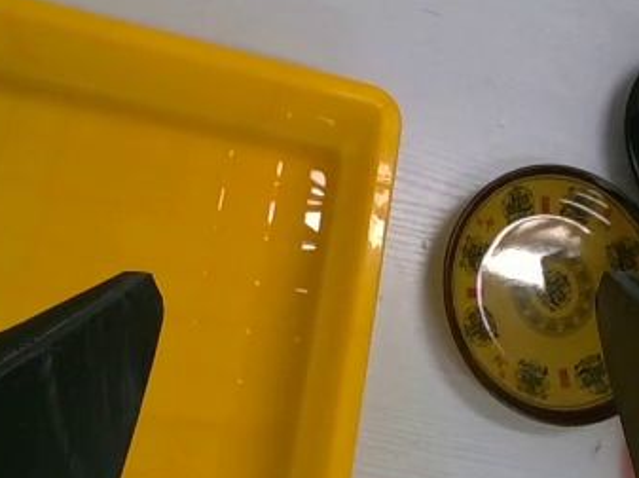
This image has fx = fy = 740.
**Question:** Which sideways direction should the gripper take to line up with the yellow bin at pixel x=0, y=148?
A) left
B) right
**Answer:** A) left

**Question:** Say the robot moves its gripper 8 centimeters forward in the direction it's pointing. Would the fingertips end up short of where they'd be level with the yellow bin at pixel x=0, y=148?
A) Yes
B) No
**Answer:** A) Yes

